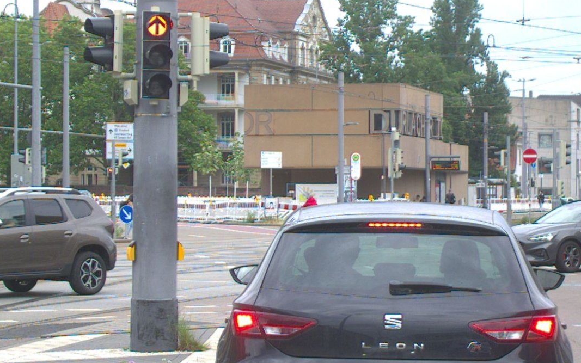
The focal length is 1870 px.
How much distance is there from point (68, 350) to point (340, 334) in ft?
30.8

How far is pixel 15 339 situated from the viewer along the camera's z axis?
63.6 feet

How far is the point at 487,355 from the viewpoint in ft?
27.8

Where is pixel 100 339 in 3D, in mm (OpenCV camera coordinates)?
(-1948, 1608, 19096)

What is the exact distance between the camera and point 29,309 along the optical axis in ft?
80.3

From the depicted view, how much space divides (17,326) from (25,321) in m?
0.86

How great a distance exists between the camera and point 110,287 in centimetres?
2956

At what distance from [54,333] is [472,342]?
40.0 feet

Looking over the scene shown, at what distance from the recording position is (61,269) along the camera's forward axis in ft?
93.6

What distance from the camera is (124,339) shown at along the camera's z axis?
19.0 meters

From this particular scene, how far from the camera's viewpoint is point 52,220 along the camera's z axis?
28650mm

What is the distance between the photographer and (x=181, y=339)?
17.5 metres

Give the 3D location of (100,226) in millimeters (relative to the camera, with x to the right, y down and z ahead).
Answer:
(-2977, 694, 29188)

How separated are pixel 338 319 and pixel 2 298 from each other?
1899 centimetres

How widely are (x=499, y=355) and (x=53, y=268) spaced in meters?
20.3

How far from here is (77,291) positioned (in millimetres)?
28673

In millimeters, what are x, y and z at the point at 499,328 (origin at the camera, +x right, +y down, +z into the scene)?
(956, 667, 8525)
